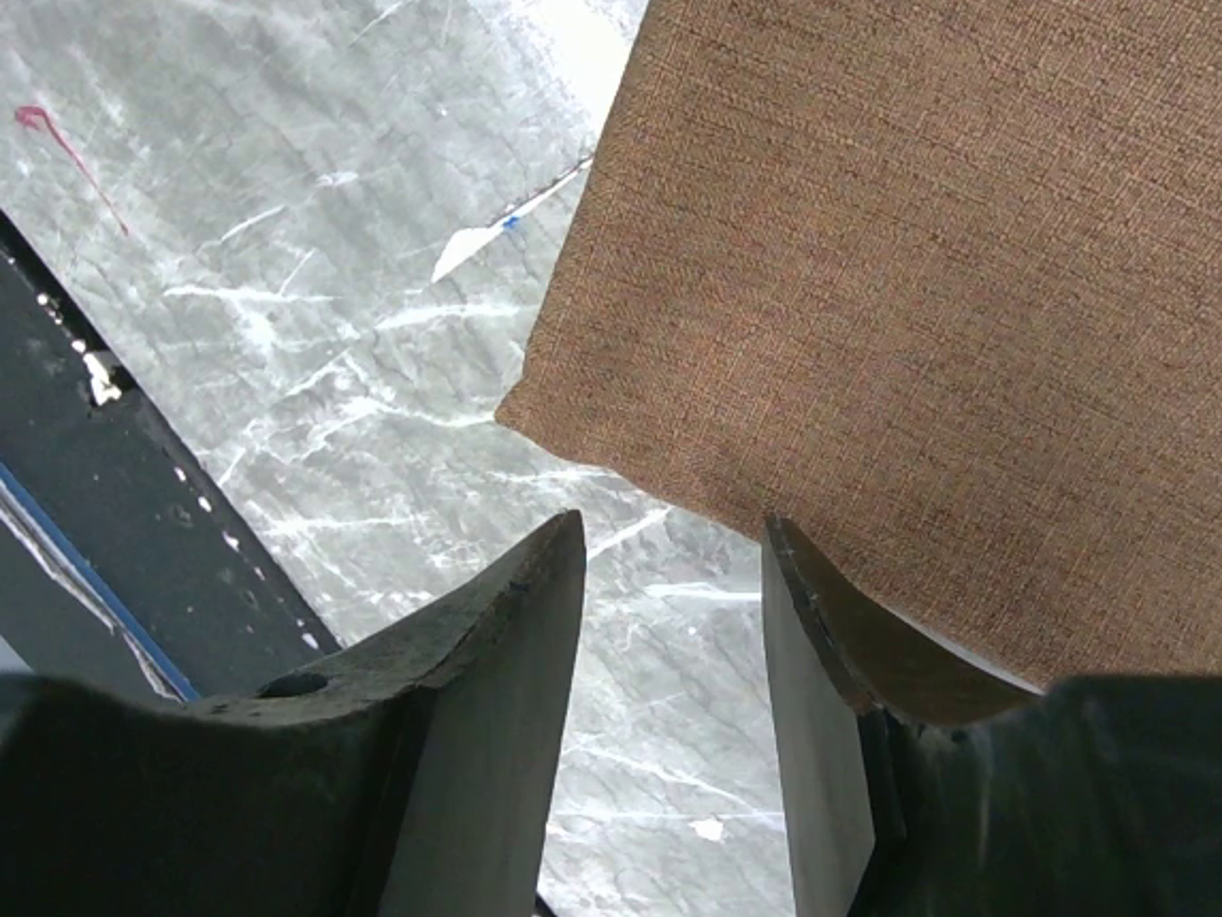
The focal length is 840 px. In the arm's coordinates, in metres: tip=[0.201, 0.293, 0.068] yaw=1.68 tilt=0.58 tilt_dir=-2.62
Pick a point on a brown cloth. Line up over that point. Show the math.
Brown cloth: at (965, 256)
Where the gripper would land: (731, 445)
Error right in the picture ≈ 0.047 m
Error up in the picture ≈ 0.044 m
Picture right, in the arm's axes = (cos(yaw), sin(yaw)) = (cos(1.68), sin(1.68)) = (-0.109, 0.994)
Picture up, in the arm's axes = (-sin(yaw), cos(yaw)) = (-0.994, -0.109)
Move = error right · picture right + error up · picture up = 0.047 · (-0.109, 0.994) + 0.044 · (-0.994, -0.109) = (-0.049, 0.042) m
Goal = tip + move = (0.201, 0.293) + (-0.049, 0.042) = (0.152, 0.335) m
Distance to move = √((-0.049)² + 0.042²) = 0.065 m
Lined up before the move (within 0.02 m)? 0.065 ≥ 0.02, so no
